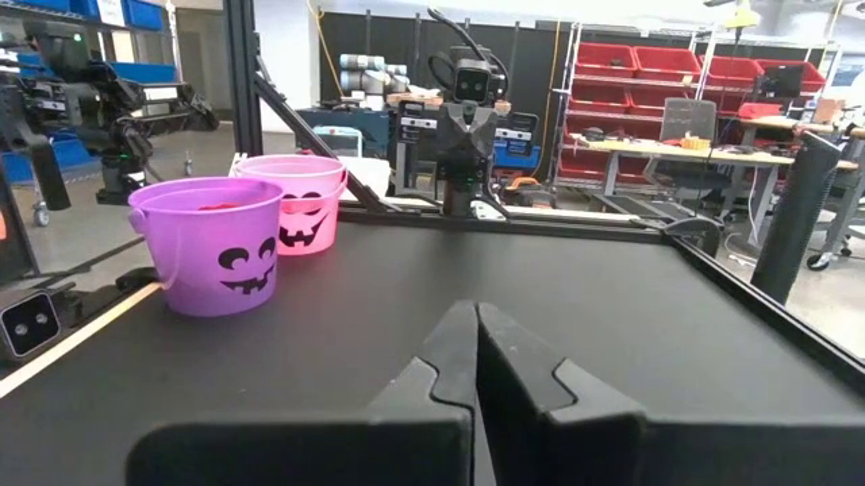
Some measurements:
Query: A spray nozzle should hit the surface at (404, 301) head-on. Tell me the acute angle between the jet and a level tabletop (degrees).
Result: 90 degrees
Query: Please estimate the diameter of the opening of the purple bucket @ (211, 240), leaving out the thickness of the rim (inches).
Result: 5.4 in
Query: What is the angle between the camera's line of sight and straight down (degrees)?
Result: 69 degrees
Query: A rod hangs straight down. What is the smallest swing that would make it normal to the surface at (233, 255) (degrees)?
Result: 84 degrees
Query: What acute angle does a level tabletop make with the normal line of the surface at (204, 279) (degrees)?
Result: 6 degrees
